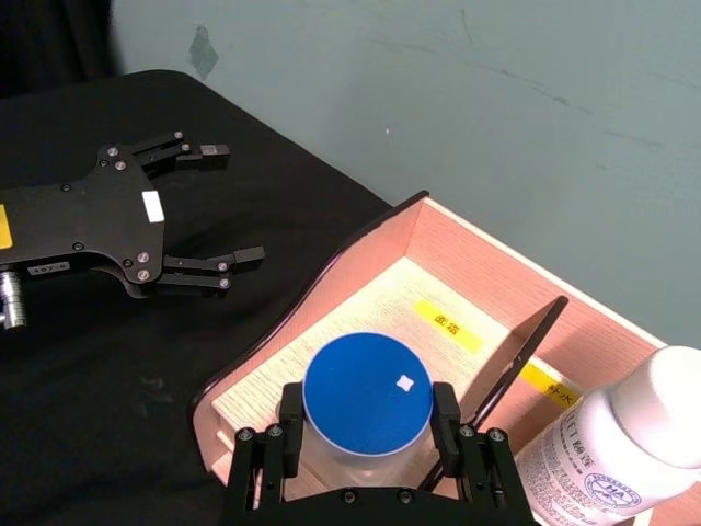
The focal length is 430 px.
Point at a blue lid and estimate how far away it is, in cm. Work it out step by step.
Pixel: (367, 396)
Endpoints: (302, 393), (432, 393)
Span in the image = 432 - 302 = 130 px
Physical span ≈ 4.8 cm
Depth = focal length * physical span / span in the image = 430 * 4.8 / 130 = 15.9 cm
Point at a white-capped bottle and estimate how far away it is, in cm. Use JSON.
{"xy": [613, 449], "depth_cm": 15.6}
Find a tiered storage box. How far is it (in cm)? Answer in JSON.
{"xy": [330, 287], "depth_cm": 25.4}
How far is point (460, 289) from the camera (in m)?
0.30
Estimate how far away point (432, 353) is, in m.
0.27
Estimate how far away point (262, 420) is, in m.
0.22
